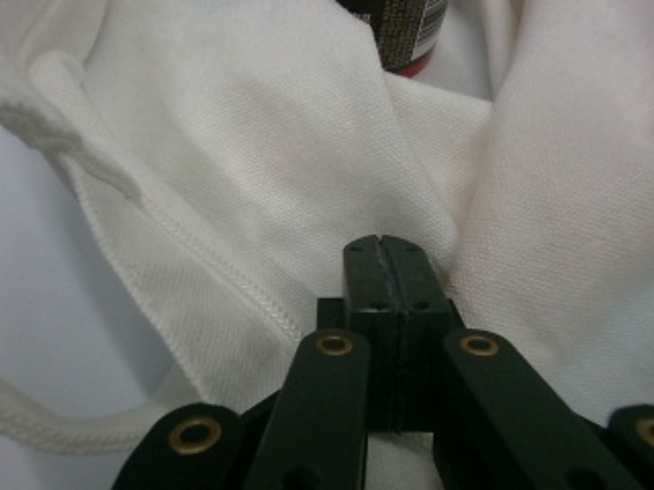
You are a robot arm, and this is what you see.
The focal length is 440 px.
Prompt: Does the surface at (505, 288) fall at a range of less than 20 cm from the camera?
Response: Yes.

Prompt: For the surface at (309, 270) and the surface at (475, 31), which is farther from the camera?
Response: The surface at (475, 31).

Prompt: closest to cam between the surface at (27, 331) and the surface at (501, 431)?
Response: The surface at (501, 431).

Prompt: Depth reading at the surface at (84, 352) in centimeters?
Response: 11.9 cm.

